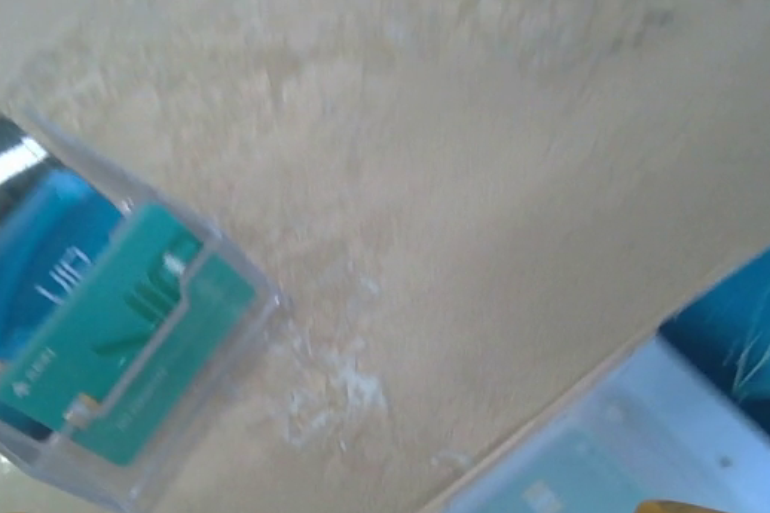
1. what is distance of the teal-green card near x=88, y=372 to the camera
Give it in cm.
20.6 centimeters
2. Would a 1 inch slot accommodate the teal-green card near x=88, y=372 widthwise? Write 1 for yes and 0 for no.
0
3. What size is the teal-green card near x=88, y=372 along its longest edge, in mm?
82 millimeters
